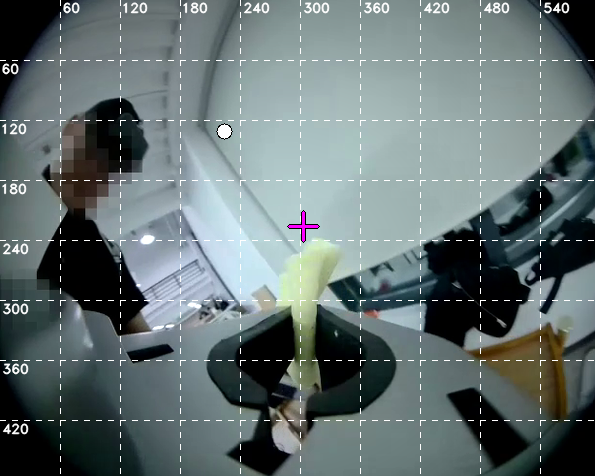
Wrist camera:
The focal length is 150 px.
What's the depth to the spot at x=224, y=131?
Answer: Roughly 94.8 cm.
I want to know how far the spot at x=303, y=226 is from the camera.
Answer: Roughly 83.0 cm.
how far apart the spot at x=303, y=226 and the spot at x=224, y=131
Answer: Roughly 100.1 cm.
